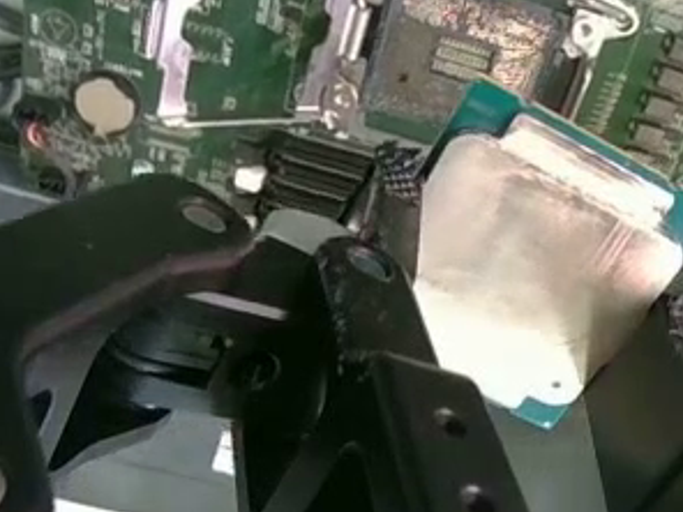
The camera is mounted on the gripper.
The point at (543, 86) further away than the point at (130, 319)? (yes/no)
yes
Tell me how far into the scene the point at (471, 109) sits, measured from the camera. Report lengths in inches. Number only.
5.3
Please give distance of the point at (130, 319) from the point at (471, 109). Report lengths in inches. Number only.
2.4
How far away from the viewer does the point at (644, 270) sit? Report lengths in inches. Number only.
5.5
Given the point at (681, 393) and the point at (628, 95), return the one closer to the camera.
point at (681, 393)
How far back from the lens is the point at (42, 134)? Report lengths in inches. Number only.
13.1
